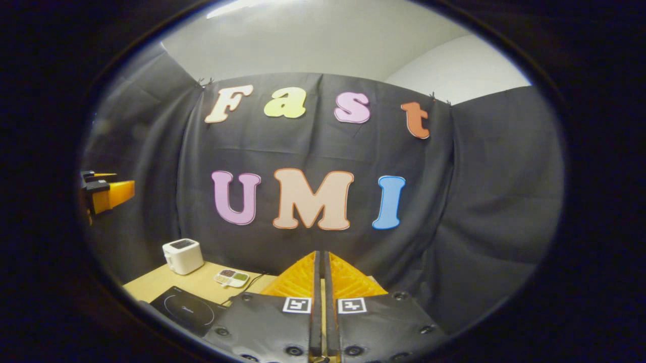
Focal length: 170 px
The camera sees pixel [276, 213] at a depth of 72.9 cm.
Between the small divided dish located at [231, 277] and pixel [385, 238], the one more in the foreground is the small divided dish located at [231, 277].
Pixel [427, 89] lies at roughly 90.3 cm from the camera.
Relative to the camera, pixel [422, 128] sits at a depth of 74.0 cm.
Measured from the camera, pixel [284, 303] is 5.8 cm away.
